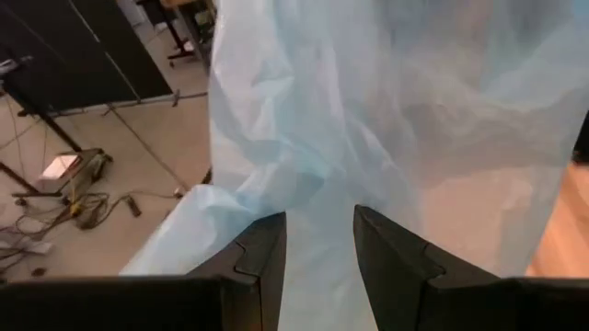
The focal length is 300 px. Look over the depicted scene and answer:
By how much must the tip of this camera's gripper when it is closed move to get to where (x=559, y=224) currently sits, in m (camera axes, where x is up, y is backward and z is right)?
(-0.076, -0.388, 0.433)

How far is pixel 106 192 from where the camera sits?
2451 millimetres

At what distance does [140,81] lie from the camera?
3290mm

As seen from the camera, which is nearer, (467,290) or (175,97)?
(467,290)

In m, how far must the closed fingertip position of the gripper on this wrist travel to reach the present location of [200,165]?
2.37

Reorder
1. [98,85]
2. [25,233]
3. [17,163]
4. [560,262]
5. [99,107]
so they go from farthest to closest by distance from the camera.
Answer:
1. [99,107]
2. [98,85]
3. [17,163]
4. [25,233]
5. [560,262]

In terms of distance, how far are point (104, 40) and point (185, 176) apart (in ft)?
6.13

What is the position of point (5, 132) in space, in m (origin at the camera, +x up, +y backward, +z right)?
(0.399, -3.276, -3.241)

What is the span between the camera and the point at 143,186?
2.37m

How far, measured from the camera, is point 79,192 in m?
2.50

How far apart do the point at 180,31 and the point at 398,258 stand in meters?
5.05

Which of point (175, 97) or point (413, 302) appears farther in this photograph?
point (175, 97)

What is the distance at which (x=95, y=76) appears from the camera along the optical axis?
330.0 cm

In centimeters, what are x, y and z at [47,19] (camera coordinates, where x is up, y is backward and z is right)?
(146.8, -290.3, -245.7)

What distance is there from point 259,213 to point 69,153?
11.522 ft

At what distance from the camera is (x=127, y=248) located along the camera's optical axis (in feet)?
6.20

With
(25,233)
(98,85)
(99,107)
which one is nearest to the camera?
(25,233)

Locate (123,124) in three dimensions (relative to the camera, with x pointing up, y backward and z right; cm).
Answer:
(51.1, -341.9, -200.2)

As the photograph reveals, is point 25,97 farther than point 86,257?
Yes

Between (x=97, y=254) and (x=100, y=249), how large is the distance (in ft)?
0.11

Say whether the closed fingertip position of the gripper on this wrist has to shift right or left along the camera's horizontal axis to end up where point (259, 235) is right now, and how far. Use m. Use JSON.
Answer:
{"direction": "left", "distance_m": 0.020}

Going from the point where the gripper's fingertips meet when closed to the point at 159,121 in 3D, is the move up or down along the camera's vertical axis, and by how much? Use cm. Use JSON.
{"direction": "up", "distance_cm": 52.5}

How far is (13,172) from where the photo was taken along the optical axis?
2.36 meters

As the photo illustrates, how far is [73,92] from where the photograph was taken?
3502mm

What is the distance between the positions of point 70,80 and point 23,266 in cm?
227.4

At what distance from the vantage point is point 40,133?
328.1 centimetres

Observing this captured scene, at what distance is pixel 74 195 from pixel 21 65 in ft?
3.36
